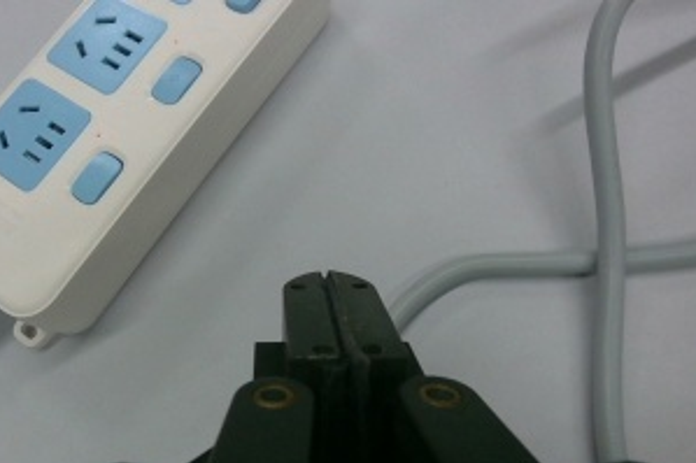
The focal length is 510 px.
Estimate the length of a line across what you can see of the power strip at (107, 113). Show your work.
Actual span ~ 7.5 cm
Edges: (37, 52), (194, 188)
Span in pixels = sqrt((194 - 37)**2 + (188 - 52)**2) = 208 px
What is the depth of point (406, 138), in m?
0.18
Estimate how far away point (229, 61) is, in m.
0.17
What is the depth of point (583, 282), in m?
0.16
